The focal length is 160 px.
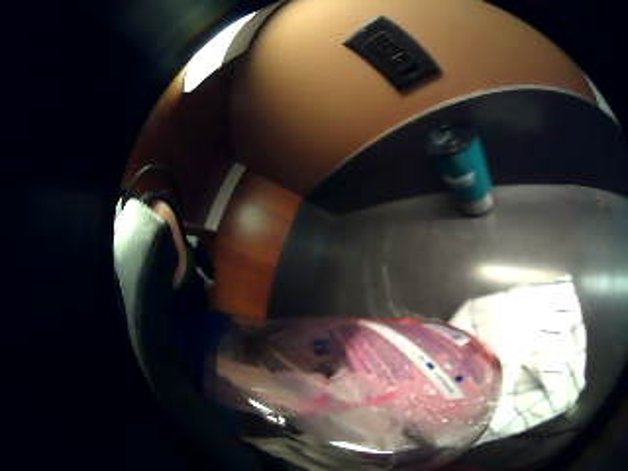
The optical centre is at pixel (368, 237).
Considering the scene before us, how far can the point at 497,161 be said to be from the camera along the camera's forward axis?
0.245 metres

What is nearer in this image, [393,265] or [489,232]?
[489,232]

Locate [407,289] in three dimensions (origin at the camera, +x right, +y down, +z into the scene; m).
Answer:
(0.103, 0.138, 0.405)

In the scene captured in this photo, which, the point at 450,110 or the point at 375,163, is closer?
the point at 450,110

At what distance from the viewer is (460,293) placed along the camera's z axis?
0.292 m

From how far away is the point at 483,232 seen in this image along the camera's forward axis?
0.981ft

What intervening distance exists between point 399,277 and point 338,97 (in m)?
0.487

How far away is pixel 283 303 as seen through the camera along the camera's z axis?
707 millimetres

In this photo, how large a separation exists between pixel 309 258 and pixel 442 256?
65.0 cm

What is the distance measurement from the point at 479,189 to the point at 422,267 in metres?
0.235

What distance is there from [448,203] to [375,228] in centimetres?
29.6

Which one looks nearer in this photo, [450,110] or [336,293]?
[450,110]

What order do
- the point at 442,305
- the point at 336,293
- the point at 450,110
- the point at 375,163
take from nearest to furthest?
the point at 450,110 < the point at 442,305 < the point at 375,163 < the point at 336,293

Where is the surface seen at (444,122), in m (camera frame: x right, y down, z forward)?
(0.150, -0.227, 0.241)

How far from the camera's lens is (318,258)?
32.05 inches

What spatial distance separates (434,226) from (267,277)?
2.532 ft

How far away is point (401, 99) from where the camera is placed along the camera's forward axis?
240 mm

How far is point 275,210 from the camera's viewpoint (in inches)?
27.69

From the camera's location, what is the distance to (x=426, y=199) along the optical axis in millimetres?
481

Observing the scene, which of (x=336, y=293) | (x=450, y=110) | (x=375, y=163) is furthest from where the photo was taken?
(x=336, y=293)

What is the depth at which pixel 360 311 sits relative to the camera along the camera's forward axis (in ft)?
1.585

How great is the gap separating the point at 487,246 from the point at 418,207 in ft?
0.853

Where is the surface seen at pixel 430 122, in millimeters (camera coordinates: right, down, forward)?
(127, -234, 257)
